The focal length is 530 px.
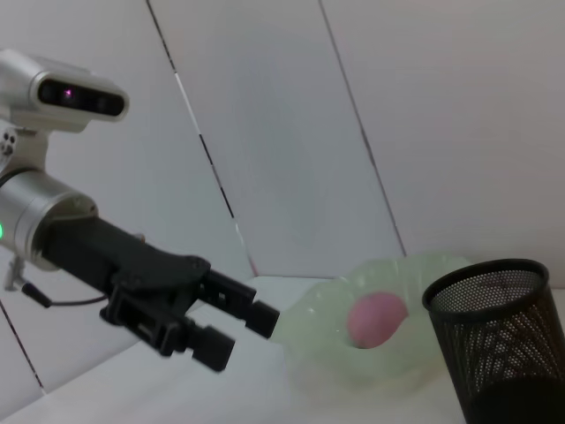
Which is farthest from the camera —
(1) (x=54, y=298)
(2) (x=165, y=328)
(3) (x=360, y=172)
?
(1) (x=54, y=298)

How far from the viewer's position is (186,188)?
3.125ft

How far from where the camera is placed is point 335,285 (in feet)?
2.073

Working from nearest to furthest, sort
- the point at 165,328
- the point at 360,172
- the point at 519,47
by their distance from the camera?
the point at 165,328 < the point at 519,47 < the point at 360,172

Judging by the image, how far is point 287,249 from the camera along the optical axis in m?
0.900

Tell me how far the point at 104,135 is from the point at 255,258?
34.0cm

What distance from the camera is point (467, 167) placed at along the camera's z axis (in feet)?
1.847

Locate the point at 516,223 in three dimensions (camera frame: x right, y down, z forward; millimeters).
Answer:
(230, 11, 545)

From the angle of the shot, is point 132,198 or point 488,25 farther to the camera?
point 132,198

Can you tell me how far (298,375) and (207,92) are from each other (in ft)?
1.705

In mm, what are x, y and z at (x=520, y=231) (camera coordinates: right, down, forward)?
(235, 19, 545)

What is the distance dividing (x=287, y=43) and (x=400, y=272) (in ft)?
1.085

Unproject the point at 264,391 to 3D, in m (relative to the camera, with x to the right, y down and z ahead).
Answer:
(-0.025, 0.186, 0.559)

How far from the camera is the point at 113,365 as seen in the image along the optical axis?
830 mm

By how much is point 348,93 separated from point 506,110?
0.670ft

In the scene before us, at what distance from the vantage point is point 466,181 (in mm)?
571

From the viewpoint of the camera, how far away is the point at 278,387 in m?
0.556

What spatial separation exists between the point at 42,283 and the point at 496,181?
669 mm

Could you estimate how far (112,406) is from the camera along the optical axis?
2.202 ft

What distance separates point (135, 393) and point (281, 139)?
400mm

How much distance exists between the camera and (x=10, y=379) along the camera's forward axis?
80.7 cm

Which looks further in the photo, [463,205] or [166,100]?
[166,100]

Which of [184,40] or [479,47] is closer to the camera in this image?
[479,47]
